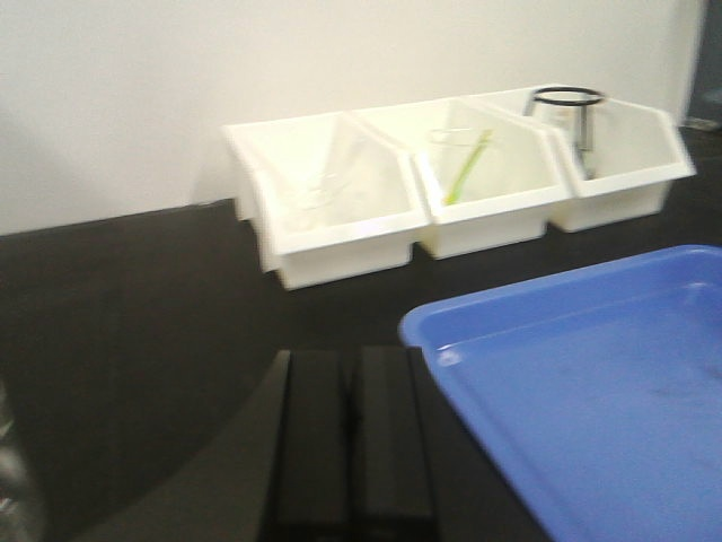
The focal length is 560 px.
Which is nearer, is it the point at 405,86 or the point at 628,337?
the point at 628,337

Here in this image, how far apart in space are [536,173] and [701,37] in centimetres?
53.8

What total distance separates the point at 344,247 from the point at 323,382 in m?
0.43

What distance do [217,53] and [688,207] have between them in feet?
1.95

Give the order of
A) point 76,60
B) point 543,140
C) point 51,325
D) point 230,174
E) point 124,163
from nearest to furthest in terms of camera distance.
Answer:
1. point 51,325
2. point 543,140
3. point 76,60
4. point 124,163
5. point 230,174

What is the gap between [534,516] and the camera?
11.31 inches

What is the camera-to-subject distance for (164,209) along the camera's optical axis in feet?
2.40

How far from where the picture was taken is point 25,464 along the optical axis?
36.7 cm

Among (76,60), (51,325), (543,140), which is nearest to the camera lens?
(51,325)

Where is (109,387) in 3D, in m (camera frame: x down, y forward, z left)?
(0.106, 0.431, 0.181)

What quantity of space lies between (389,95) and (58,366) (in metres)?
0.53

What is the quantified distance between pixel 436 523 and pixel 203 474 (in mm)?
31

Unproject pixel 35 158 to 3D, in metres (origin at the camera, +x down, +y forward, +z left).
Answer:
(-0.106, 0.656, 0.363)

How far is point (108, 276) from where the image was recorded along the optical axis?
0.58 metres

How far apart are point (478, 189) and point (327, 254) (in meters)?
0.24

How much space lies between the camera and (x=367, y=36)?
727mm

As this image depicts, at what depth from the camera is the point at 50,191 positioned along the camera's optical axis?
2.222 feet

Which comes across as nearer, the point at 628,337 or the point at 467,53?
the point at 628,337

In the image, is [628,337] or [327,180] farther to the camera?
[327,180]

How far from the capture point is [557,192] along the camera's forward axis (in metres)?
0.57

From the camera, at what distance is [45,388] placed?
43.2 cm

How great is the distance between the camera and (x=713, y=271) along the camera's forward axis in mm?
508

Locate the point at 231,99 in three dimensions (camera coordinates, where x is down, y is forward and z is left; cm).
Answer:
(-18.8, 70.3, 14.5)
